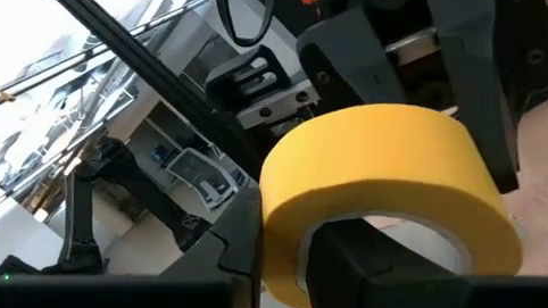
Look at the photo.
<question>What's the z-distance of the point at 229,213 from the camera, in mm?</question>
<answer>Estimated at 84 millimetres.</answer>
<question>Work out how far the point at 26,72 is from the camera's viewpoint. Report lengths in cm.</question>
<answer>I'd say 343.3 centimetres.</answer>
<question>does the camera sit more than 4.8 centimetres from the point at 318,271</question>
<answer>yes</answer>
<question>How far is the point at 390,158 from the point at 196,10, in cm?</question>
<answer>~555.3 centimetres</answer>
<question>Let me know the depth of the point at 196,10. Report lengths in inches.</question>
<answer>201.1 inches or so.</answer>
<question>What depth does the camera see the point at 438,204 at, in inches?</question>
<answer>Approximately 3.1 inches.</answer>
